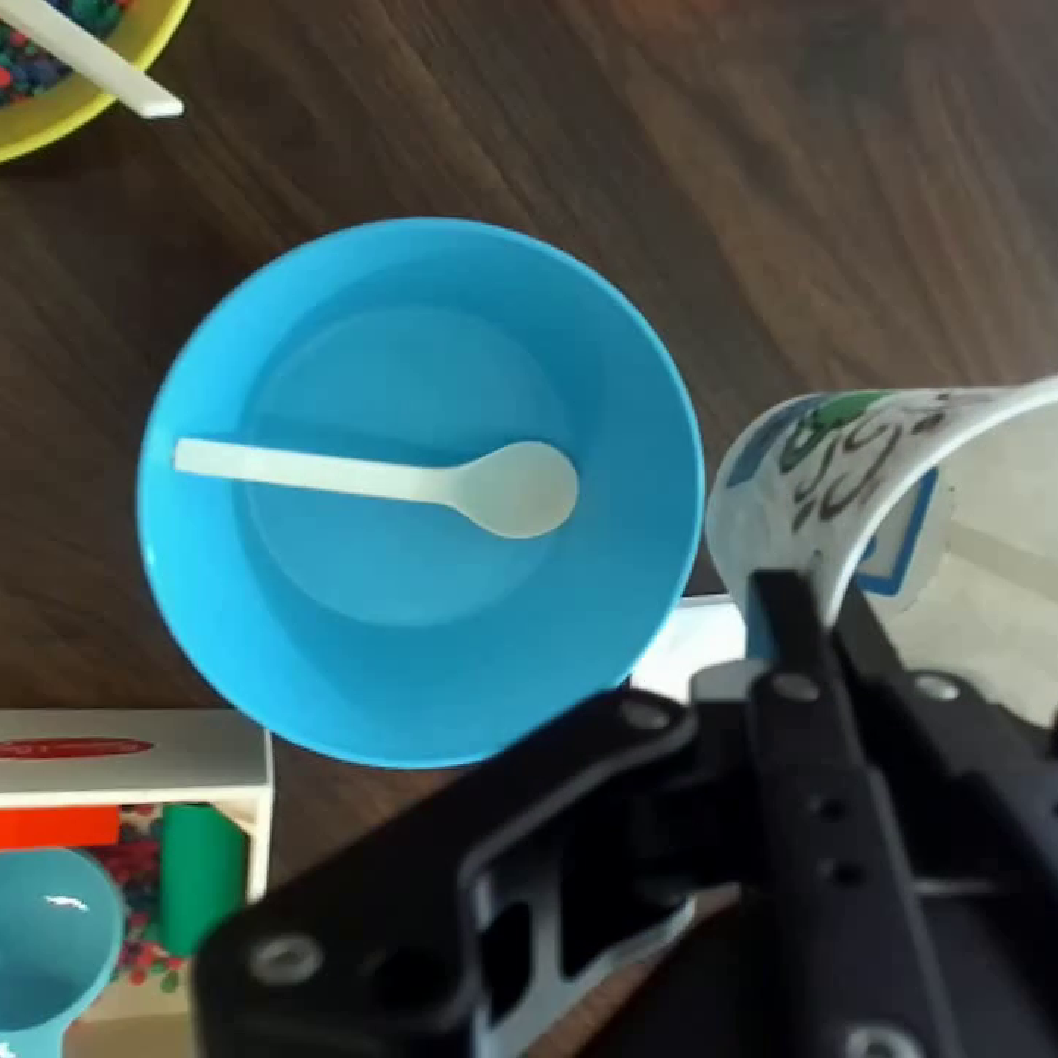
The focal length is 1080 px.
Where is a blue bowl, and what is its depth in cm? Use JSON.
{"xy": [420, 670], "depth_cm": 39.2}
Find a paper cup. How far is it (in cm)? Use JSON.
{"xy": [817, 463], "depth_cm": 19.1}
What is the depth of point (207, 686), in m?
0.40
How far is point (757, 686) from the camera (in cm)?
12.8
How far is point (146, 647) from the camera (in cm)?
38.6
